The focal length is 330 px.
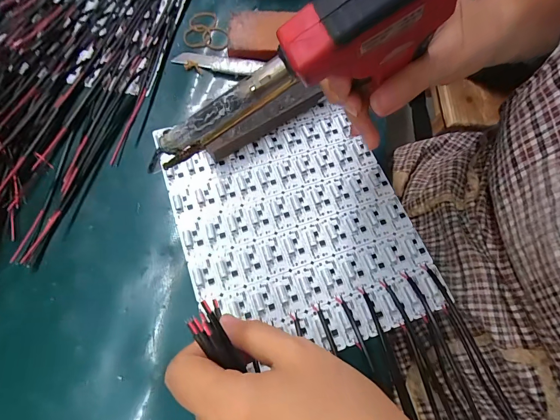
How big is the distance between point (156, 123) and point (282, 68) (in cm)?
20.0

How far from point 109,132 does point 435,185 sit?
0.34 m

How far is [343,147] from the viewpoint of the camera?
1.088ft

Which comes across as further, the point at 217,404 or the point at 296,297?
the point at 296,297

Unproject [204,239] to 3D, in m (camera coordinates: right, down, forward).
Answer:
(-0.065, 0.026, 0.284)

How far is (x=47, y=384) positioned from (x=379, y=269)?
0.27m

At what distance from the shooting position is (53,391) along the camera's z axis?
23.3cm

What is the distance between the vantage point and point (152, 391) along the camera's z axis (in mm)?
235

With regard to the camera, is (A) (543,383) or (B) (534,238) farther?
(A) (543,383)

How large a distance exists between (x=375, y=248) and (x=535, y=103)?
15.8 centimetres

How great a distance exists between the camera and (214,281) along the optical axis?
0.27 metres

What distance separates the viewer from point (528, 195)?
0.24m

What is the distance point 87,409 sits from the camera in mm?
230

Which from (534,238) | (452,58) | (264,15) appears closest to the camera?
(452,58)

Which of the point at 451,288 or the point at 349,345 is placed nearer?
the point at 349,345

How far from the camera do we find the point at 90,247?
275mm

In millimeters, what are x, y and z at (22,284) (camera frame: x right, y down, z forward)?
(-205, 59, 259)

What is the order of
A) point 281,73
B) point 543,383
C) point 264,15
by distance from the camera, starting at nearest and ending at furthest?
point 281,73, point 543,383, point 264,15

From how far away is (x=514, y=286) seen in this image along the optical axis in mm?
271

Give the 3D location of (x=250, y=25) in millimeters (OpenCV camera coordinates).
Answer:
(-34, -211, 379)

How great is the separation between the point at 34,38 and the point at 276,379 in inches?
15.41

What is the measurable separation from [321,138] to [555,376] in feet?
0.90

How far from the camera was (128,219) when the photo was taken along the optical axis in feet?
0.95
